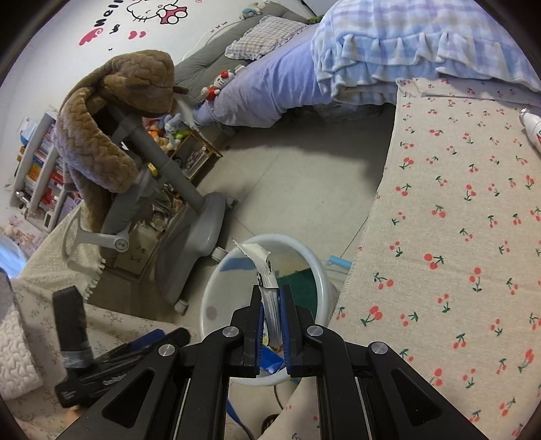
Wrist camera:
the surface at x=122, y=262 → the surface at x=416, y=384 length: 176.2 centimetres.
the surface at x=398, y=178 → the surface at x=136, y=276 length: 178.2 centimetres.
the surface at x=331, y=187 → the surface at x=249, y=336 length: 64.6 centimetres.
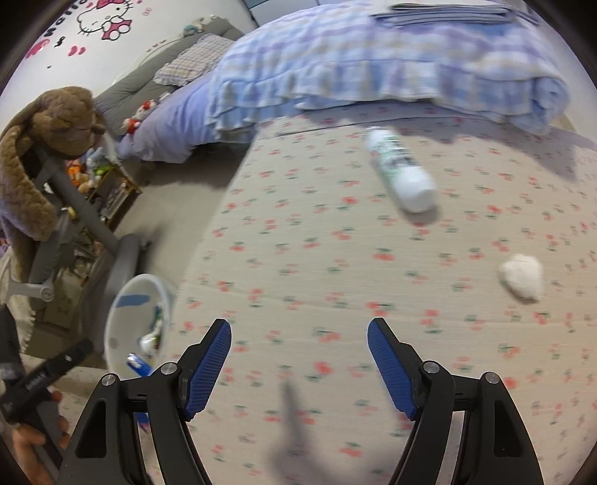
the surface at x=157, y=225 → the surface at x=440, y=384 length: 119.7 centimetres.
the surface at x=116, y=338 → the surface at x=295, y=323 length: 34.7 centimetres.
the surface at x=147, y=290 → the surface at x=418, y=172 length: 41.6 centimetres.
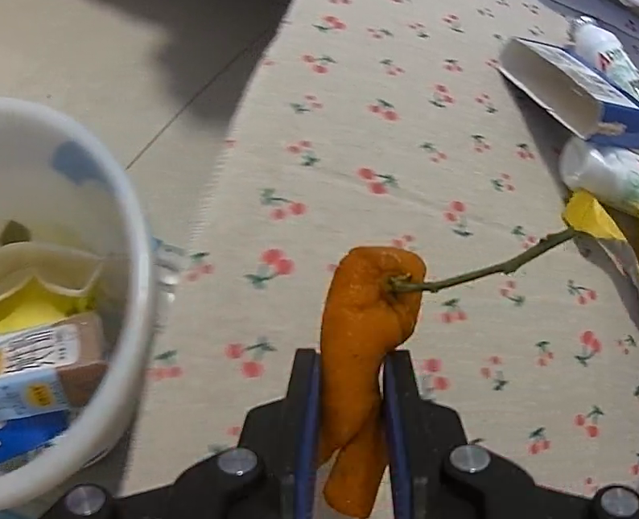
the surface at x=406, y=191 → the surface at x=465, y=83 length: 9.6 centimetres.
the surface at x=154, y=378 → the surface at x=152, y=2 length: 70.5 centimetres.
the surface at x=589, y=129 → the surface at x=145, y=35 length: 62.9 centimetres.
